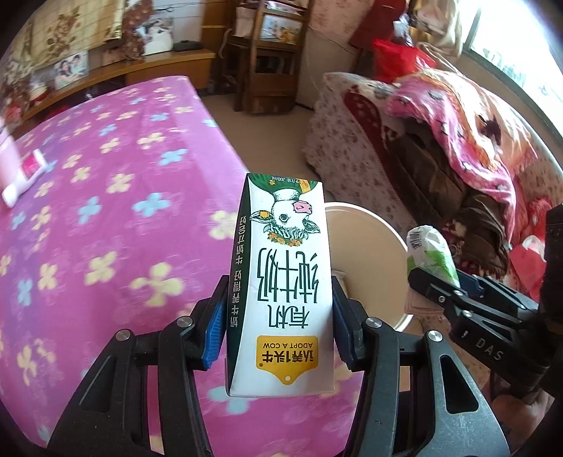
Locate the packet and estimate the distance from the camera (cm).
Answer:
(431, 253), 14.7 cm

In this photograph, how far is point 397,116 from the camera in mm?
483

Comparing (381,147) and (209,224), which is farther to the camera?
(381,147)

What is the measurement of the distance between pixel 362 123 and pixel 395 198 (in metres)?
0.256

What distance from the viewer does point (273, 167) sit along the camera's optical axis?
98.8 cm

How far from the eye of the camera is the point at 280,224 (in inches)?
4.27

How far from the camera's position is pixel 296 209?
0.115m

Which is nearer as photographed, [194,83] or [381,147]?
[381,147]

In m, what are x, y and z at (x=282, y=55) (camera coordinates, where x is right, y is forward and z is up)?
(0.023, 1.064, 1.126)

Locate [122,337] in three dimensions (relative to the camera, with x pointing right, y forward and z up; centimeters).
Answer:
(-6.0, 5.9, -4.1)

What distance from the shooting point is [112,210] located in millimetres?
203

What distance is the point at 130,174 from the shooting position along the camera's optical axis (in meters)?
0.239

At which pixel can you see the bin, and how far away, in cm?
(366,246), 44.6 cm

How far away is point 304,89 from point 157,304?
1.599 meters

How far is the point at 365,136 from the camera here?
0.625 m

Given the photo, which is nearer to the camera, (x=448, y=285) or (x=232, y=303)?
(x=232, y=303)

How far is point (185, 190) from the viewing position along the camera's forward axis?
241 millimetres

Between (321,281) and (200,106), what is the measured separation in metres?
0.436

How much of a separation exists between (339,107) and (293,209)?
74.9cm

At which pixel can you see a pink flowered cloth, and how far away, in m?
(106, 211), 0.200 m
